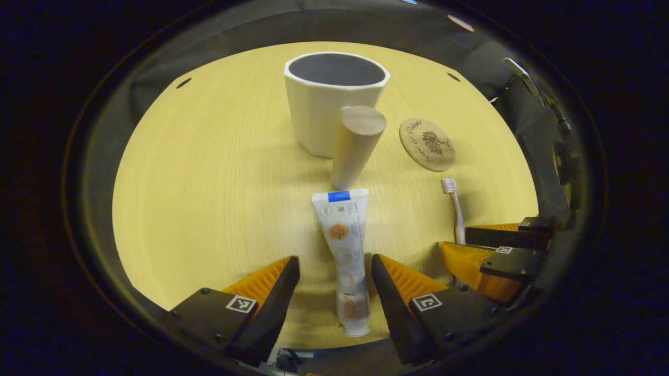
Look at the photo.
[INFO] closer: the toothbrush seen at (456, 209) or the spot at (403, 118): the toothbrush seen at (456, 209)
[INFO] estimated depth of the spot at (401, 278): 104 millimeters
[INFO] the spot at (406, 286) z-depth: 90 millimeters
[INFO] depth to the white cup seen at (337, 102): 101 millimeters
[INFO] distance camera to the wooden table seen at (209, 183): 173 millimeters
[INFO] Euclidean distance the toothbrush seen at (456, 209) to the white cup seen at (337, 102): 213 millimeters
[INFO] deeper object, the spot at (325, 185) vs the spot at (362, 89): the spot at (325, 185)
